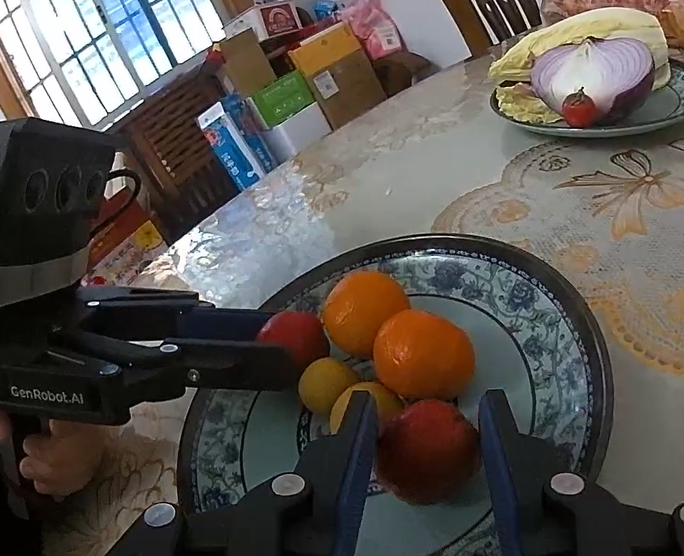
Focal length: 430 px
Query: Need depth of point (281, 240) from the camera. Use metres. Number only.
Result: 0.316
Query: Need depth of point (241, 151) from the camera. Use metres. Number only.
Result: 1.498
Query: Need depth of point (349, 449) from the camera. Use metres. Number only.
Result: 0.092
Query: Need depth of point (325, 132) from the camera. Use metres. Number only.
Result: 1.682
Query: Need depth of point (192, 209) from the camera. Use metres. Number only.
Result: 1.885
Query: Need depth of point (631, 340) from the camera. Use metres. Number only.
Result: 0.133
